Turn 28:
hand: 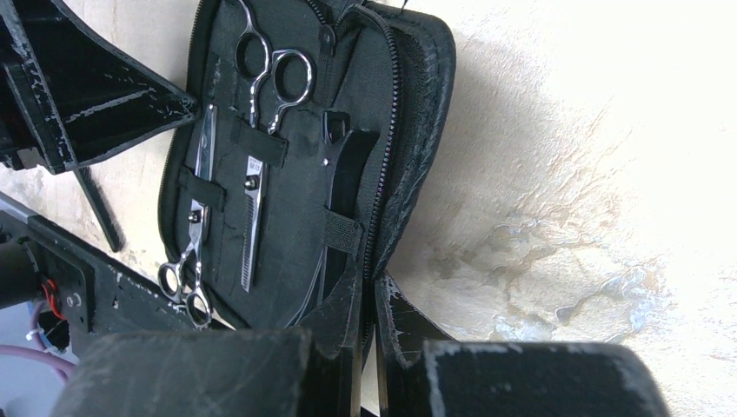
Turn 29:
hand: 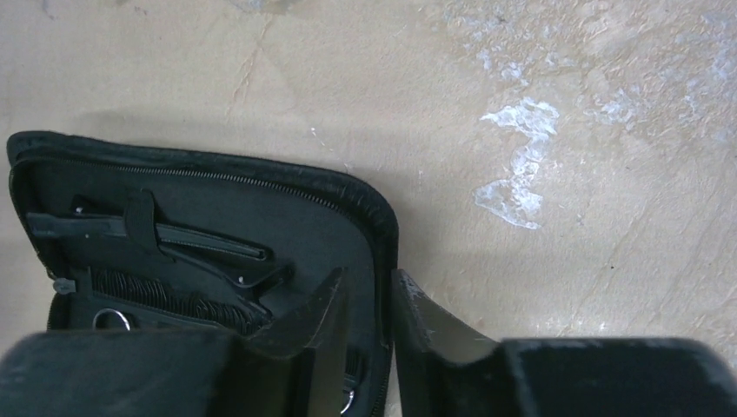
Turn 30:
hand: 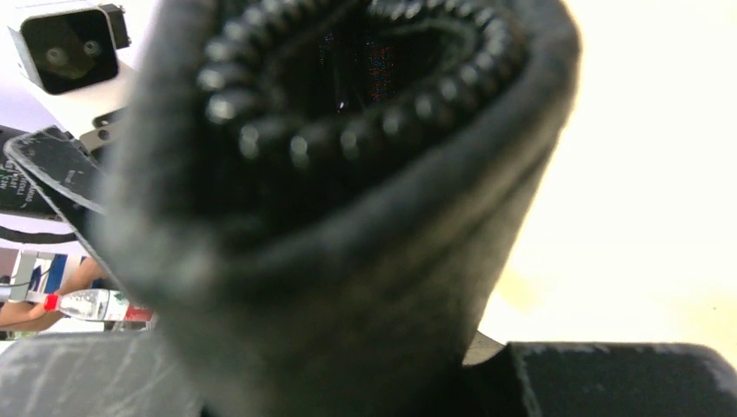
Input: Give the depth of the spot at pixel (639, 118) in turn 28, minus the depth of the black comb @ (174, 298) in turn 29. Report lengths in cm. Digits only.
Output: -7.6
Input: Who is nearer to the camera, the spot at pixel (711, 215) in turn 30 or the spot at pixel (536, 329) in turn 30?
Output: spot at pixel (711, 215) in turn 30
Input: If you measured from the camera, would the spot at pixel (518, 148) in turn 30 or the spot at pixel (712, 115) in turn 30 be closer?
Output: spot at pixel (518, 148) in turn 30
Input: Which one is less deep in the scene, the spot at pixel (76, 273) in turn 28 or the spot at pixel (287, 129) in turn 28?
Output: spot at pixel (287, 129) in turn 28
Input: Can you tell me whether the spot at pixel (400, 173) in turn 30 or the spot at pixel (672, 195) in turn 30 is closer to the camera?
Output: spot at pixel (400, 173) in turn 30
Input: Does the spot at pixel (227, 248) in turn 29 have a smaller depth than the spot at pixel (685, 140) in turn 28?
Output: No.
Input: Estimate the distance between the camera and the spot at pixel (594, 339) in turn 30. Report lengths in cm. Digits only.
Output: 23.7
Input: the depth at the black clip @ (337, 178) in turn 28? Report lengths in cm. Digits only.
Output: 15.4
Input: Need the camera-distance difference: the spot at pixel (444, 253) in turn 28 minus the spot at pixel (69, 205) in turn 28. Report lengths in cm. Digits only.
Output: -17.5
